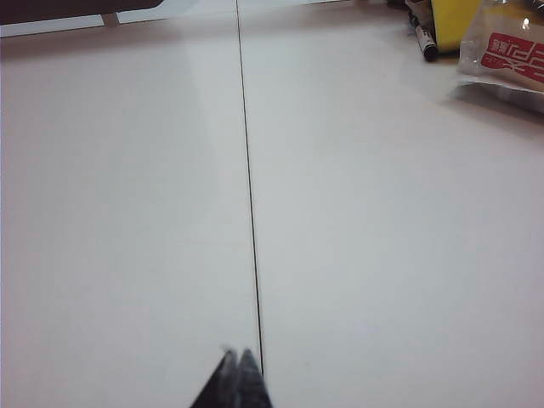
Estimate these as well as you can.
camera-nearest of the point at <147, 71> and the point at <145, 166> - The point at <145, 166>.
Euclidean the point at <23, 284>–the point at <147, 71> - 12.4 in.
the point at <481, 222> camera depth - 10.2 in.
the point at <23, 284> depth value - 9.8 in.
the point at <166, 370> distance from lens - 7.9 in.
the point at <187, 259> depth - 10.0 in.
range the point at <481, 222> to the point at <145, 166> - 10.4 in.
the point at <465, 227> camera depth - 10.1 in.
